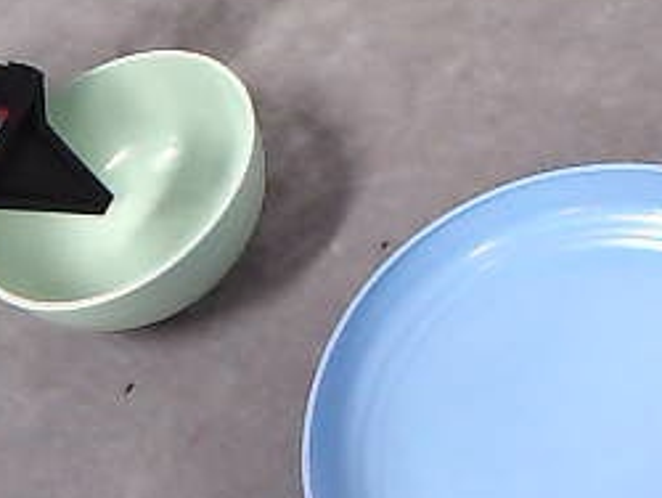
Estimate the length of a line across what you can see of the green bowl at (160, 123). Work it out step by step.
Physical size ≈ 13.8 cm
Edges: (48, 320), (216, 62)
Size in pixels = sqrt((216 - 48)^2 + (320 - 62)^2) = 308 px
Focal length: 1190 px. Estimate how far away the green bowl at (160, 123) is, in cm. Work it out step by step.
Depth = focal length * physical size / size in pixels = 1190 * 13.8 / 308 = 53.3 cm
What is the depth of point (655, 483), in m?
0.387
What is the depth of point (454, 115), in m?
0.523
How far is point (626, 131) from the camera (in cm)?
48.4
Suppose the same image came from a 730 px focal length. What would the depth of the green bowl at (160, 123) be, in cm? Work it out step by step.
Depth = focal length * physical size / size in pixels = 730 * 13.8 / 308 = 32.7 cm
